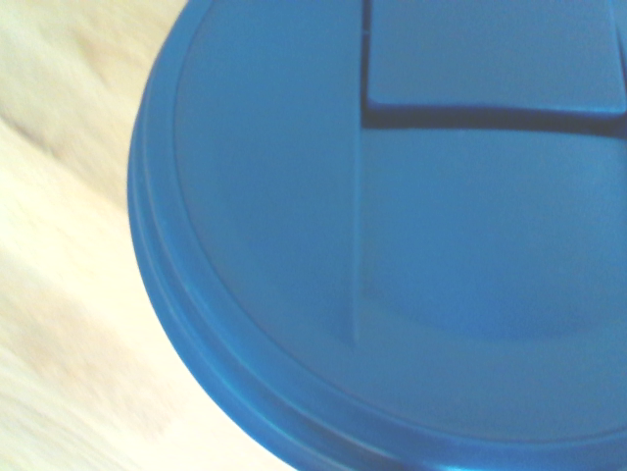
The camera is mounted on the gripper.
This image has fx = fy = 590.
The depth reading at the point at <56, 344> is 35 centimetres.
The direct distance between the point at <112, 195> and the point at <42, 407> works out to 13 centimetres.
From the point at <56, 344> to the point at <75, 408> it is 4 centimetres.
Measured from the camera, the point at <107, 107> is 34 centimetres away.
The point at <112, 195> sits 35 centimetres from the camera.
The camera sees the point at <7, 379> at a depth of 35 centimetres.
